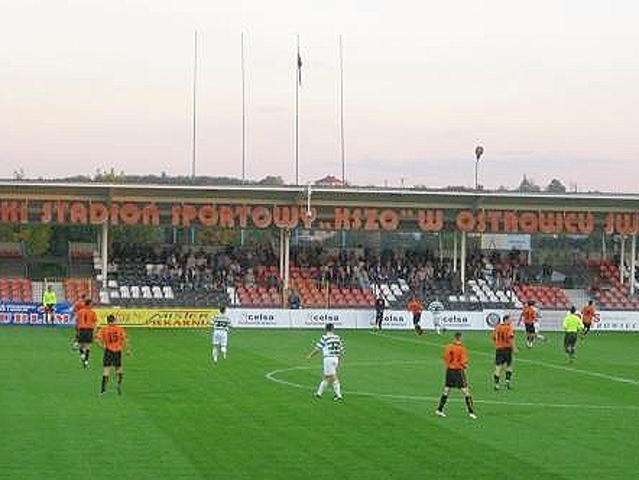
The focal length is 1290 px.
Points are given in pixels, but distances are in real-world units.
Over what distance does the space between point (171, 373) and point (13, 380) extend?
4.77m

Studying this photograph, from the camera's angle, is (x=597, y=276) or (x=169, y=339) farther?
(x=597, y=276)

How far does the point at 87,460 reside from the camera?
20576 millimetres

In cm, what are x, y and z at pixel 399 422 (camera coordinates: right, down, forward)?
(162, 370, 2598)

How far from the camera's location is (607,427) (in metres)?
26.1

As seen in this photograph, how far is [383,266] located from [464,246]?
15.0 feet

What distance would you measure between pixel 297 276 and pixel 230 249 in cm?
489

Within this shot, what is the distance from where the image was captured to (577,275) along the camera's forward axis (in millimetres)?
73021

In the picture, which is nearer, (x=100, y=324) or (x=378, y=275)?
(x=100, y=324)

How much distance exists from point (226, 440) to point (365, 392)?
9.11m

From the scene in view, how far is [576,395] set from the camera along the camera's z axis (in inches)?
1271

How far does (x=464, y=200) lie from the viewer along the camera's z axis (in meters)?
67.0

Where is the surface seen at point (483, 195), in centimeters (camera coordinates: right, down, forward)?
(847, -228, 6633)

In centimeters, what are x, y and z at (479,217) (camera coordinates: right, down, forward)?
(848, -119, 6820)

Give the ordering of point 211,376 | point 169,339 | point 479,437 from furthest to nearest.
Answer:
point 169,339 > point 211,376 > point 479,437

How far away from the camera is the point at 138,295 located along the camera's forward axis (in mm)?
62771

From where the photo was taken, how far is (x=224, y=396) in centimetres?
2991

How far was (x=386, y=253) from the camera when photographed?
237 ft

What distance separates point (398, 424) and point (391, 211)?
4199 cm

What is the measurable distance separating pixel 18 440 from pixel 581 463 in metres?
9.73

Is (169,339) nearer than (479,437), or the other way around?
(479,437)

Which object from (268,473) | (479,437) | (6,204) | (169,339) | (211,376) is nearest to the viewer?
(268,473)

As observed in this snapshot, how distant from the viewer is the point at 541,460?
2174 cm
